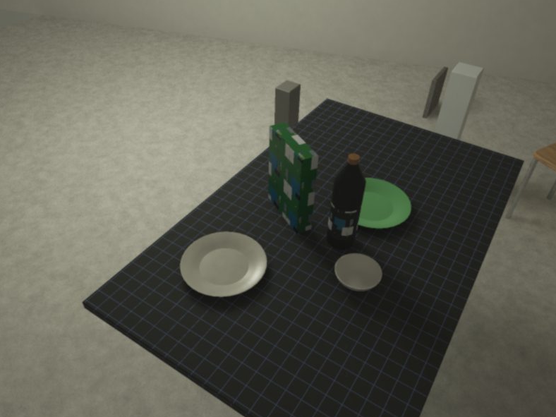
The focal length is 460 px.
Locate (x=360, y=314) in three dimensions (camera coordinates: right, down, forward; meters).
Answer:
(0.219, 0.280, 1.208)

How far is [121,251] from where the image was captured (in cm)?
243.6

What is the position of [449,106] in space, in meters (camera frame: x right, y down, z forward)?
(0.948, -0.564, 2.523)

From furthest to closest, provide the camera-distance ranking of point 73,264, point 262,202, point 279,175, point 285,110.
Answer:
point 285,110 > point 73,264 > point 262,202 > point 279,175

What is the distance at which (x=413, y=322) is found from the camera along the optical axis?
1.19 metres

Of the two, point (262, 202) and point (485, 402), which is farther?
point (485, 402)

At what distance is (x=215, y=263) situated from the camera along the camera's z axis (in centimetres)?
132.4

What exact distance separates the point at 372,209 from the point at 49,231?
1890mm

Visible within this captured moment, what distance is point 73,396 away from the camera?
184.0cm

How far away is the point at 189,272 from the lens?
128.4 centimetres

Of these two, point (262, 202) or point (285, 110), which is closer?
point (262, 202)

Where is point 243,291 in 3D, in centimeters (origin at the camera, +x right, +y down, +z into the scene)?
(-9.4, 22.4, 122.8)

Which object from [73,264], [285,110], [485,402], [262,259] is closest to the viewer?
[262,259]

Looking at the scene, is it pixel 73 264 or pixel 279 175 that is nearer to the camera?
pixel 279 175

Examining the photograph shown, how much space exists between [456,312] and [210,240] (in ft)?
2.36

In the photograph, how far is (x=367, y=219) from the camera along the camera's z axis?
148.3cm

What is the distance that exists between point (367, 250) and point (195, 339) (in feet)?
1.88

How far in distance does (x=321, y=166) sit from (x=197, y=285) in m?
0.70

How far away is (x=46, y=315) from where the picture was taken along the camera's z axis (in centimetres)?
212.2

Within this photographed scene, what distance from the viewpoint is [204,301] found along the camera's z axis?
48.29 inches

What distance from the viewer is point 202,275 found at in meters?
1.29

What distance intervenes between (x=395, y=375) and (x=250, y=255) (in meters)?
0.51

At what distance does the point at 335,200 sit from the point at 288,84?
4.871 feet
